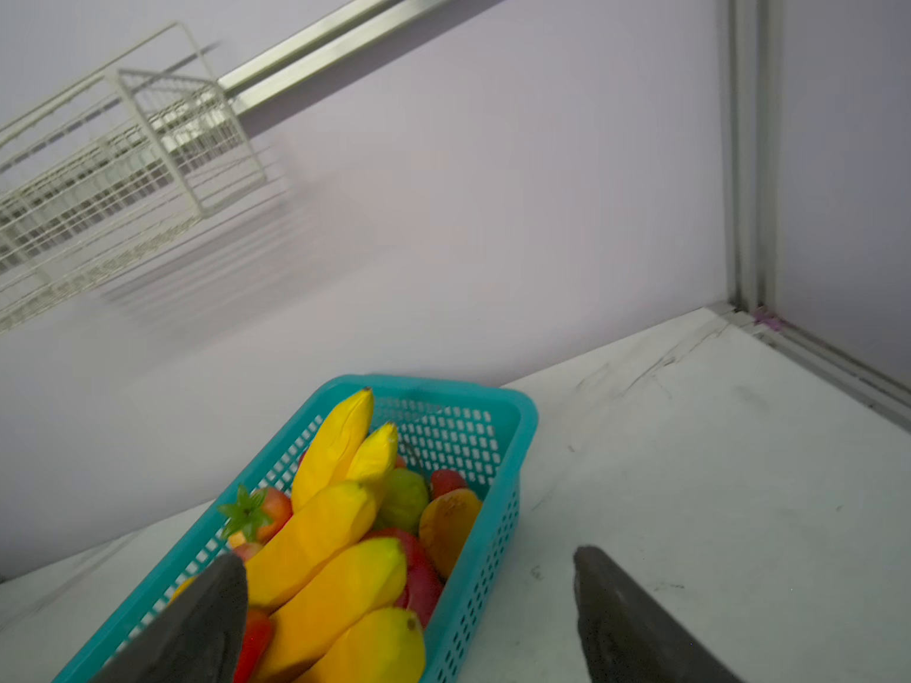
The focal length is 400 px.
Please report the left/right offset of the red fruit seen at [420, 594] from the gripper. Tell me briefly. For the red fruit seen at [420, 594]: 0.5 inches right.
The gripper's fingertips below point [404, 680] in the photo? No.
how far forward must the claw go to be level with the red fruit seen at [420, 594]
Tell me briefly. It's 3.9 inches.
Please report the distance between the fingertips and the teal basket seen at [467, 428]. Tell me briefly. My estimate: 10.9 inches.
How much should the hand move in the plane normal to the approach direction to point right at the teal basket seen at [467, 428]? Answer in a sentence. It's 2.4 inches right and 5.6 inches down in the gripper's frame.
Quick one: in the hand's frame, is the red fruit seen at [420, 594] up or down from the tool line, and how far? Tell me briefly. That's 6.5 inches down, gripper frame.
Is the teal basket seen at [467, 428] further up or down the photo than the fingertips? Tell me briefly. The teal basket seen at [467, 428] is further up in the photo.
